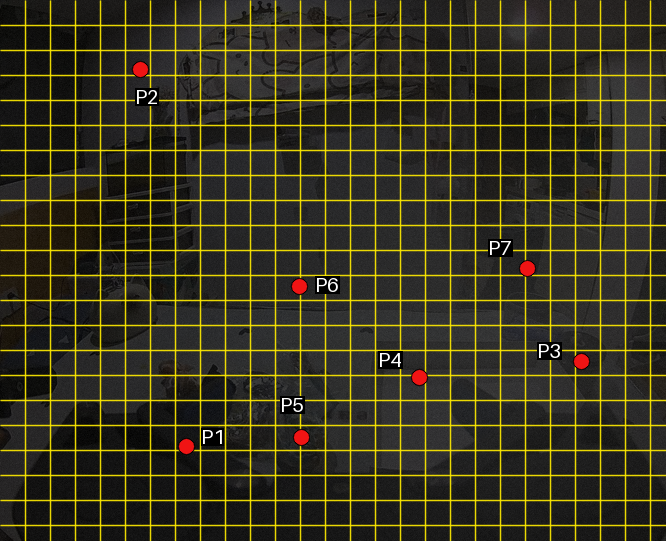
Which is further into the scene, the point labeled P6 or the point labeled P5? point labeled P6
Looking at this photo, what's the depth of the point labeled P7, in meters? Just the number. 1.384
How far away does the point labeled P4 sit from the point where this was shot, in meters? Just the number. 0.532
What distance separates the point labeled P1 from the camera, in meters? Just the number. 0.060
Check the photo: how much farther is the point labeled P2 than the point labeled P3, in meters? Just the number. 0.737
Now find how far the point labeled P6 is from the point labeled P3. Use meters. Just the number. 1.155
